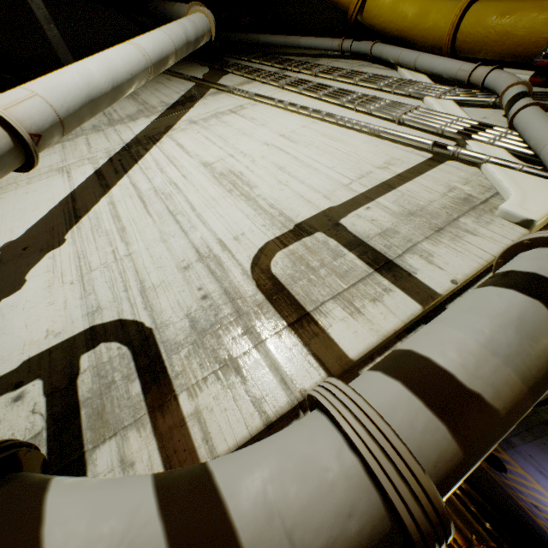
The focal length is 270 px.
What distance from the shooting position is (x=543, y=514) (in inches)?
355

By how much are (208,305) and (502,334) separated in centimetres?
181

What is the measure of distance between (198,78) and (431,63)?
5.24 metres

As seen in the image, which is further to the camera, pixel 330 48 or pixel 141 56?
pixel 330 48

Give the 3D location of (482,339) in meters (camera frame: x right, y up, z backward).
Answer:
(0.86, -0.27, -1.13)

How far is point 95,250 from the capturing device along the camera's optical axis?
287 centimetres

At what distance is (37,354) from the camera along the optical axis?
208 cm

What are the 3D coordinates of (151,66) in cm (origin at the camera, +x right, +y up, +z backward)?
(-184, 313, -413)

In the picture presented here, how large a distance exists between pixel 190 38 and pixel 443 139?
4.91m

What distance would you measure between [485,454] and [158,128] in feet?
20.2

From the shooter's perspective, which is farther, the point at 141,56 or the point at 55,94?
the point at 141,56

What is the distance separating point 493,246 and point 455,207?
55 centimetres

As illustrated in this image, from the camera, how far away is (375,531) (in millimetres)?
845

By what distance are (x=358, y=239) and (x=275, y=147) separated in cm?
225

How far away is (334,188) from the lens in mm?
3061

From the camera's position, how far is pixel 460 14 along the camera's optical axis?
4582mm

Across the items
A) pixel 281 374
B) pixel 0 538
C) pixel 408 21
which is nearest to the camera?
pixel 0 538

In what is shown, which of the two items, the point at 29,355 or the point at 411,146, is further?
the point at 411,146

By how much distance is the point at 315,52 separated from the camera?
7.73 m

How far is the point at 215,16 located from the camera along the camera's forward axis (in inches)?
454

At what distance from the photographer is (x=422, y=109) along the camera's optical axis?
3.85 metres

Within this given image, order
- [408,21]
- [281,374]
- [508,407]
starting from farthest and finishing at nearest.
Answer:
[408,21], [281,374], [508,407]

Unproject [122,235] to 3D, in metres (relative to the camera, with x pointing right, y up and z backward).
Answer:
(-1.65, 0.42, -2.99)
